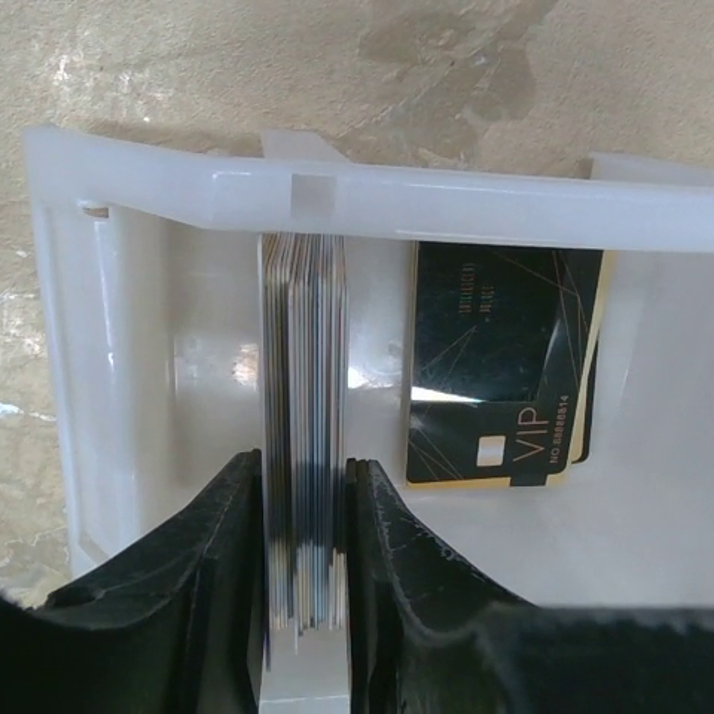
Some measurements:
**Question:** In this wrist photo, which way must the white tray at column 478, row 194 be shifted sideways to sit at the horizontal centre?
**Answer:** Left.

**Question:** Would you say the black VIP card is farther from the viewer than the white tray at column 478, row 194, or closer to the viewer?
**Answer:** Farther.

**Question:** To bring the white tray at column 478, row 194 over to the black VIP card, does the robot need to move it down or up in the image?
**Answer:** Down.

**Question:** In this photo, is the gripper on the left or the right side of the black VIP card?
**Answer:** Left.

